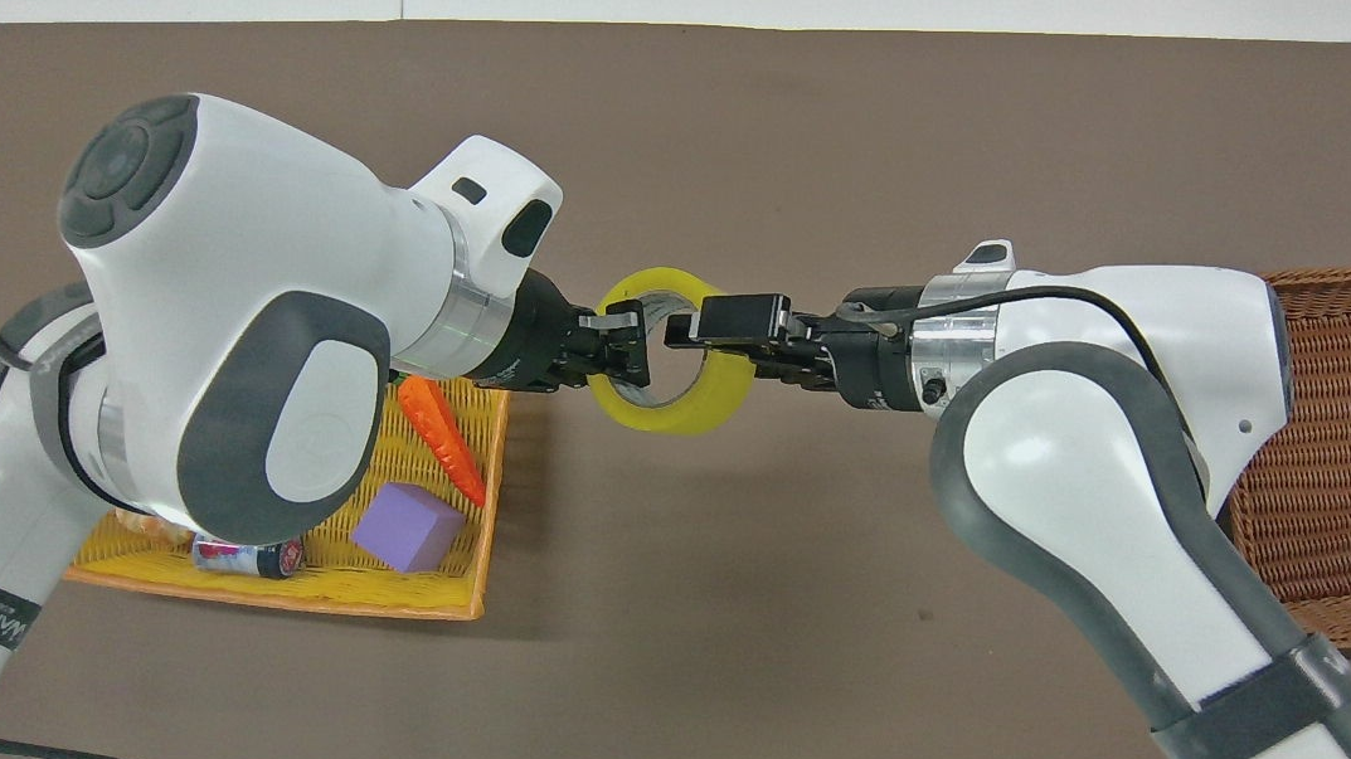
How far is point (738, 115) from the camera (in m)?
0.881
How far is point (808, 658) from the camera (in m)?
0.836
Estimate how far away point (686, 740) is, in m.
0.827
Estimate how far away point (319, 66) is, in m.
0.882
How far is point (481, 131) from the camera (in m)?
0.881
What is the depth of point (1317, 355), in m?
0.842
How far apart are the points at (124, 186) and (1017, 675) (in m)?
0.780
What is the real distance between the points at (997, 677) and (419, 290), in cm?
65.7
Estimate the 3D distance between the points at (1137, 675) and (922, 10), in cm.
77.8
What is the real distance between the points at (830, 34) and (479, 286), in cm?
60.0
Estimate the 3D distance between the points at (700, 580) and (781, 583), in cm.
7.9
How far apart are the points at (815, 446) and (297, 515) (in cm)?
54.5
